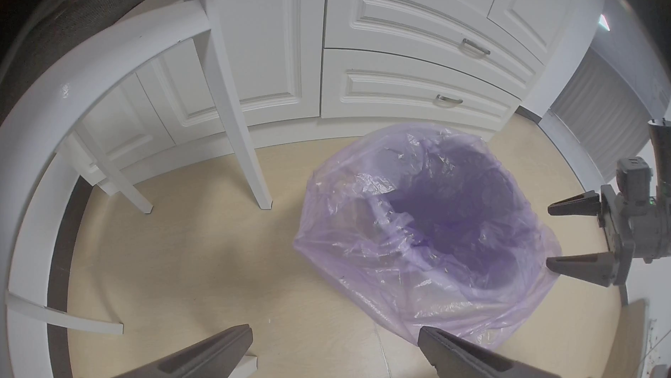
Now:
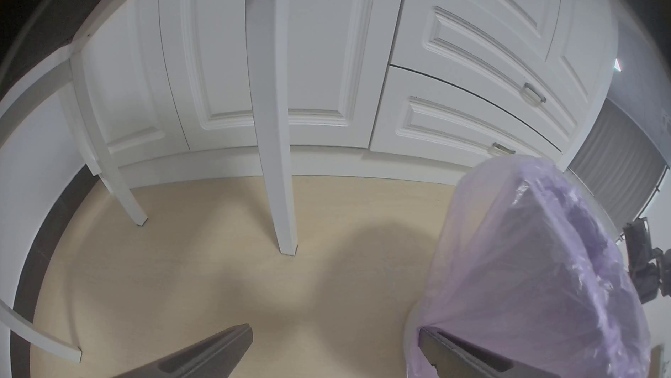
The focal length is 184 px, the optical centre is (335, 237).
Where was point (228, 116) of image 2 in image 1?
[201, 113]
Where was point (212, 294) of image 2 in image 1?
[217, 247]
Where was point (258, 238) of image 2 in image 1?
[242, 202]
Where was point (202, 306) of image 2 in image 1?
[211, 257]
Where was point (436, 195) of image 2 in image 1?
hidden
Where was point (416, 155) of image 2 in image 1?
[363, 115]
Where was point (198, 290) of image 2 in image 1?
[206, 247]
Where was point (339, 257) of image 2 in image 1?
[302, 206]
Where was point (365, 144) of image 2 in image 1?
[317, 113]
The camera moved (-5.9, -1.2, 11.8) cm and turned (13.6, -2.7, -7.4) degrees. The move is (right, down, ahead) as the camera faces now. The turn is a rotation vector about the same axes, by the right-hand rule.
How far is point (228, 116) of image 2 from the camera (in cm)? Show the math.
In image 1: (201, 113)
Lens distortion: too large to triangulate
Estimated depth ≈ 28.9 cm
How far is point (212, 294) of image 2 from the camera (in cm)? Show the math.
In image 1: (217, 247)
Lens distortion: too large to triangulate
Estimated depth ≈ 24.8 cm
